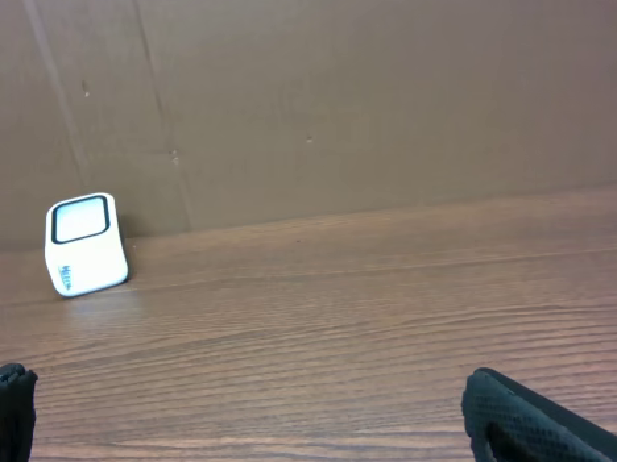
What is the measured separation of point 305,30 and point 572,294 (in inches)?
16.20

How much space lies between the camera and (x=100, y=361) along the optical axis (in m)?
0.387

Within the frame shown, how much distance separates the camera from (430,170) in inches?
24.52

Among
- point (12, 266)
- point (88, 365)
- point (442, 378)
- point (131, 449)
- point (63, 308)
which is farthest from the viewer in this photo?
point (12, 266)

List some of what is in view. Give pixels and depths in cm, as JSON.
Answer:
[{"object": "brown cardboard wall", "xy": [371, 103], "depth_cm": 57.8}]

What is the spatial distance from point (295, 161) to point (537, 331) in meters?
0.361

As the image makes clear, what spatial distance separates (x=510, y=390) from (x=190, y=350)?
0.351 meters

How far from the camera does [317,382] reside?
0.344 meters

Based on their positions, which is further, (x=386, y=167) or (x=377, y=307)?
(x=386, y=167)

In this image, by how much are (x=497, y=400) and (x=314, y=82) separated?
0.529 meters

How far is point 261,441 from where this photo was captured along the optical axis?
298mm

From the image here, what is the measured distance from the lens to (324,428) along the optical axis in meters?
0.305

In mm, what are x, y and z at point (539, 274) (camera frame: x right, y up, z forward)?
(230, -44, 454)

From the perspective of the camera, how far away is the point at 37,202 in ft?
2.049

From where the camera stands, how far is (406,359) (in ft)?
1.182

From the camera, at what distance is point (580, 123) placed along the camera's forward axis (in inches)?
23.67

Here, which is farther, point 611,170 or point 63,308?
point 611,170

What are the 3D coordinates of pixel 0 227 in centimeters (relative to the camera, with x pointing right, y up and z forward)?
(-50.2, 0.6, 64.3)
